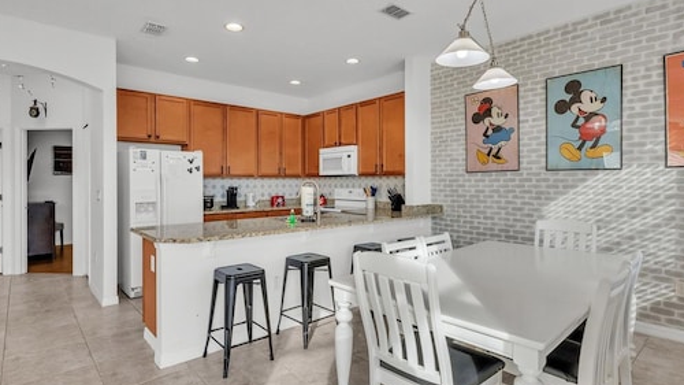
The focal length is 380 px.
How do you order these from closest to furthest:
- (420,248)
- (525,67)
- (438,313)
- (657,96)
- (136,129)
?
(438,313) < (420,248) < (657,96) < (525,67) < (136,129)

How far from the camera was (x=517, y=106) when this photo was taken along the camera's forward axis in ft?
12.3

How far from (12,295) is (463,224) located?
16.5 ft

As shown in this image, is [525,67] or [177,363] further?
[525,67]

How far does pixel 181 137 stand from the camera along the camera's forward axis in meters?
4.81

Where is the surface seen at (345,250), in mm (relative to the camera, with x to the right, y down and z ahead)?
(27, 555, 3637)

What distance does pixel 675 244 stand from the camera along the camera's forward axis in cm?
298

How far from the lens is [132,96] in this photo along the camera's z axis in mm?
4422

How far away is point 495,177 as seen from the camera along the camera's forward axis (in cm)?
393

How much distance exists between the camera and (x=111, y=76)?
368cm

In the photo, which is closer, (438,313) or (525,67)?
(438,313)

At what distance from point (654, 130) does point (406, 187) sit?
2.26m

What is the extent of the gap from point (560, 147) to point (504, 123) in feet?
1.88

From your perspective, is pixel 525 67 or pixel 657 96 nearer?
pixel 657 96

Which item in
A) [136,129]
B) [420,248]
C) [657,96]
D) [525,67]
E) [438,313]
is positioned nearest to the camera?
[438,313]

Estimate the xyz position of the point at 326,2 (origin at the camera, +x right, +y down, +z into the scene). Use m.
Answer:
(-0.13, -1.53, 3.01)

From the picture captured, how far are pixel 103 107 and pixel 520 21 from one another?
4.05m

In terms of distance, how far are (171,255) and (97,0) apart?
2102mm

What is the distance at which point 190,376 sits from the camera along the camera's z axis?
2431 millimetres

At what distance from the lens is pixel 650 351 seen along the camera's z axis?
111 inches

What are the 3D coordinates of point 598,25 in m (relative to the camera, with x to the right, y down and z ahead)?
(2.17, -1.42, 3.26)

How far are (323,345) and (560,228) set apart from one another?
6.68 feet

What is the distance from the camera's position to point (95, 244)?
4.21 metres
